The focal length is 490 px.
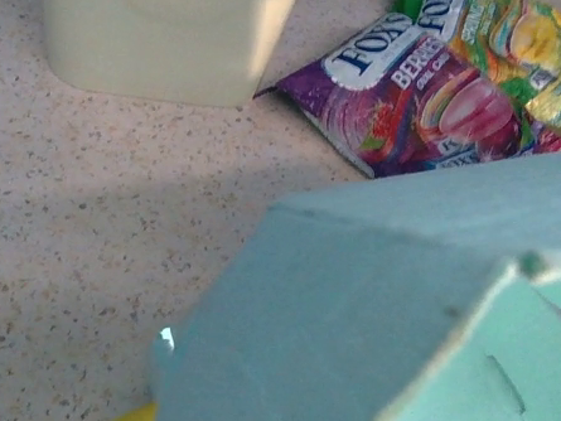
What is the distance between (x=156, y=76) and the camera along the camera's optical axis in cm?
25.2

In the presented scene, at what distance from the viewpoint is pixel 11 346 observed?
0.17 metres

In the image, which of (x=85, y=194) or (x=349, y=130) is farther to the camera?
(x=349, y=130)

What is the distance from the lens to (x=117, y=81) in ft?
0.82

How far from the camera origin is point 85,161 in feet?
0.74

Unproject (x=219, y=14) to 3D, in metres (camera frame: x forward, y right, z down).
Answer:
(0.228, -0.028, -0.091)

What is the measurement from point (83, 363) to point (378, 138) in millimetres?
187

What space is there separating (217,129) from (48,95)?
0.290 ft

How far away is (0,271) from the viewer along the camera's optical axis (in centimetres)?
18.4

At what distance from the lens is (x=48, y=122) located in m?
0.23

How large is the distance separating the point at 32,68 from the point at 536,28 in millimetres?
356

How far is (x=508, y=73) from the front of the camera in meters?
0.36

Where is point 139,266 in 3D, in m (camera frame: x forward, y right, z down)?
(0.205, -0.060, 0.024)

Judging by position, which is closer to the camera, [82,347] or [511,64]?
[82,347]

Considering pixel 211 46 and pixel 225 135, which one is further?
pixel 225 135

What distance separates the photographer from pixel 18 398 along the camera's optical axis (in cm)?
16.0

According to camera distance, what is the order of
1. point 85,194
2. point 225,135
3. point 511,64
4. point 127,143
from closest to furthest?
point 85,194
point 127,143
point 225,135
point 511,64

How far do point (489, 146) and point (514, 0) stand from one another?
191 mm

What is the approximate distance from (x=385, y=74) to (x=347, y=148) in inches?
1.81

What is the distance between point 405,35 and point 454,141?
0.07 meters

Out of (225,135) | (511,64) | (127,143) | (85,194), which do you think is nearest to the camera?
(85,194)

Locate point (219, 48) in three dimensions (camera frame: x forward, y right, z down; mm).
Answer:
(245, -30, -81)

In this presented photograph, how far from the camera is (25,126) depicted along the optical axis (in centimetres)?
22.7
